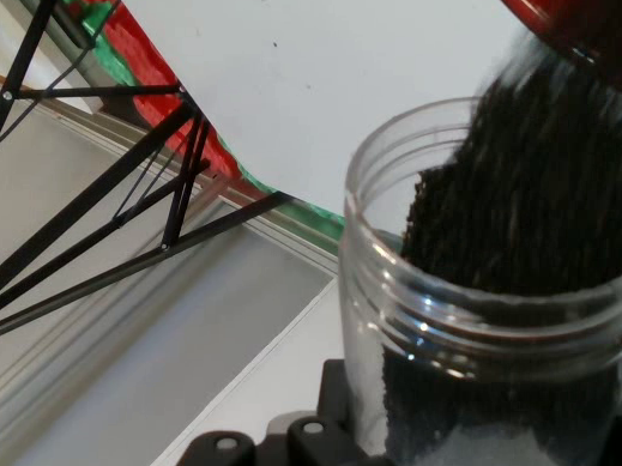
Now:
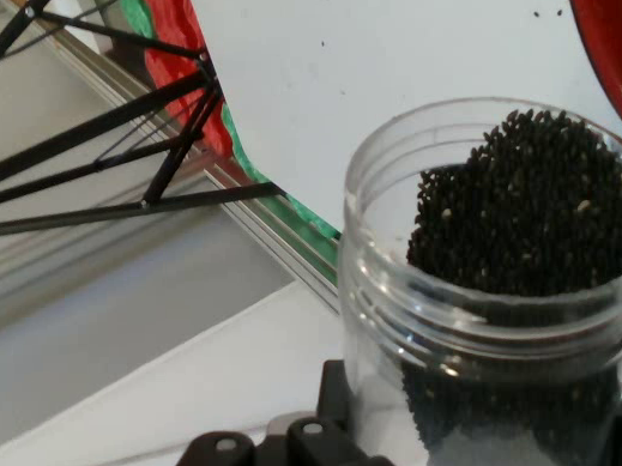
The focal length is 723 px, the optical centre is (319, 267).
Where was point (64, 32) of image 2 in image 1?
[58, 102]
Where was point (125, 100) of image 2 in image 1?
[127, 148]
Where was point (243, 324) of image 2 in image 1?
[294, 334]
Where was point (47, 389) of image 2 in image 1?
[127, 447]
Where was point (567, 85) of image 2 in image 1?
[513, 19]
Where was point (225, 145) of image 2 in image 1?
[231, 166]
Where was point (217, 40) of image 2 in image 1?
[186, 70]
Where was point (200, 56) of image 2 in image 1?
[180, 89]
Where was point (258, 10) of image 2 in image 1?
[210, 30]
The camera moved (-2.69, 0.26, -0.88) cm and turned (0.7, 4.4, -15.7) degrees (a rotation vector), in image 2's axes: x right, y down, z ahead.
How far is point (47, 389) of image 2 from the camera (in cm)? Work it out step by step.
In image 1: (127, 447)
Lens distortion: small
With the camera's turn undone = (127, 447) rotated by (-0.7, -4.4, 15.7) degrees = (22, 393)
Disparity in x = 22 - 47 = -25 px
Pixels from centre = 22 - 319 = -297 px
Depth = (focal length * move right - pixels from centre * move ahead) / disparity = (723 * (-2.69) - (-297) * (-0.88)) / (-25) = (-1944.87 - 261.36) / (-25) = -2206.23 / (-25) = 88.2 cm
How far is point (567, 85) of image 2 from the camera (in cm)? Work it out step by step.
In image 1: (513, 19)
Lens distortion: small
With the camera's turn undone = (513, 19) rotated by (-0.7, -4.4, 15.7) degrees = (511, 86)
Disparity in x = 511 - 567 = -56 px
Pixels from centre = 511 - 319 = 192 px
Depth = (focal length * move right - pixels from centre * move ahead) / disparity = (723 * (-2.69) - 192 * (-0.88)) / (-56) = (-1944.87 - (-168.96)) / (-56) = -1775.91 / (-56) = 31.7 cm
